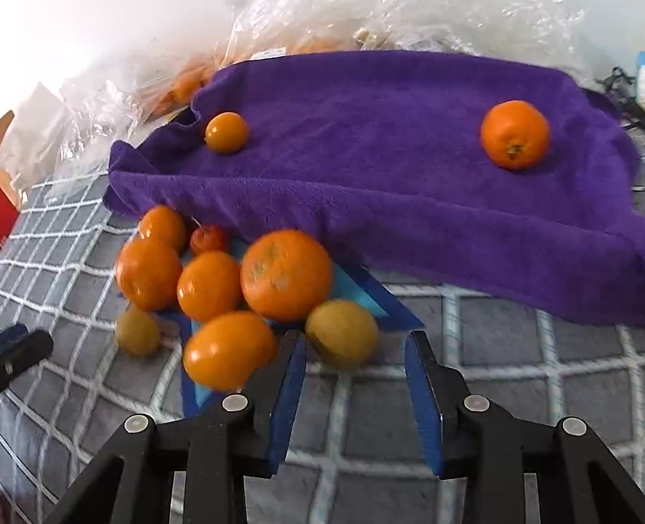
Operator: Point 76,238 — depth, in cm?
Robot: Relative to the camera, point 76,238 sits at a depth of 23.7 centimetres.
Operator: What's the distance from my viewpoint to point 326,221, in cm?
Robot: In this image, the depth of point 326,221 is roughly 14.8 centimetres.
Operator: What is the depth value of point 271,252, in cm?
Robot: From the lens, point 271,252 is about 13.7 centimetres away.
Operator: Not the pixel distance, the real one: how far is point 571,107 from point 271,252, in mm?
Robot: Going straight from point 571,107 to point 271,252 covers 228 millimetres.
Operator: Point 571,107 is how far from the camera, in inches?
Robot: Point 571,107 has a depth from the camera of 6.8 inches.
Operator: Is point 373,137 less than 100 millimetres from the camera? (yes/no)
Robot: No.
